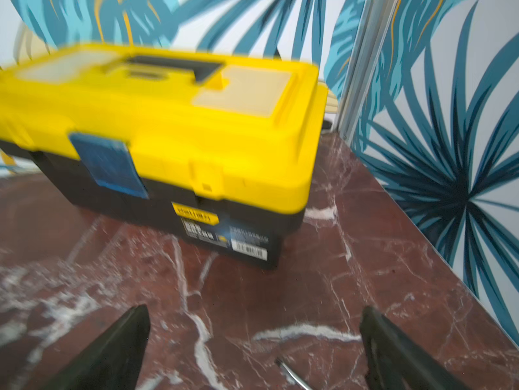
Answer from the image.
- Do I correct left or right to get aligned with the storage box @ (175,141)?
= left
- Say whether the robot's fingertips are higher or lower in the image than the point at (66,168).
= lower
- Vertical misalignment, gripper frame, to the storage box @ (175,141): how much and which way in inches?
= up: 1.7
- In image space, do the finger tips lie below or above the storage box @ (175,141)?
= below
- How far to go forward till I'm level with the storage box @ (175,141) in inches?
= 4.2
